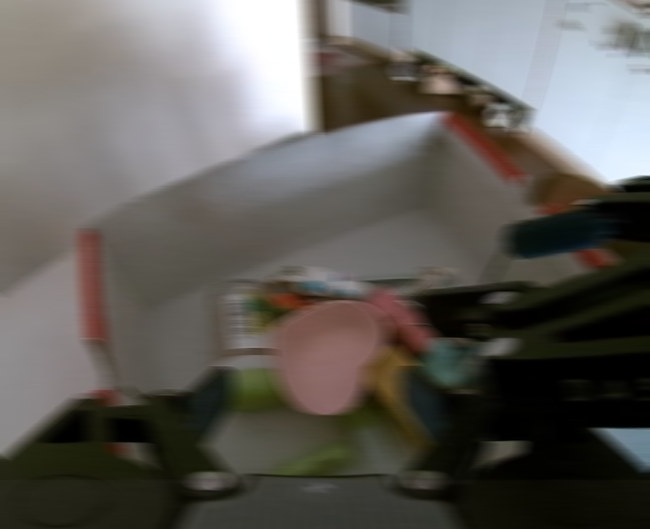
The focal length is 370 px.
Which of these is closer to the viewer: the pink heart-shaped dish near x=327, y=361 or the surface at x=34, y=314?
the pink heart-shaped dish near x=327, y=361
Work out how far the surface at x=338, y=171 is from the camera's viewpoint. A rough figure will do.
10 inches
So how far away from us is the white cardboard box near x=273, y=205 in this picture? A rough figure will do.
10 inches
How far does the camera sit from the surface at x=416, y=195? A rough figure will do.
12 inches
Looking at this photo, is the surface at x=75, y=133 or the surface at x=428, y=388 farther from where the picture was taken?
the surface at x=75, y=133
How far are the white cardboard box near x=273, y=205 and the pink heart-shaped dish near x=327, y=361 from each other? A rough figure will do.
4 inches
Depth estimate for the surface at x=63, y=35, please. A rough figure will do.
21 inches
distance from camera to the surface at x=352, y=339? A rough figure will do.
8 inches
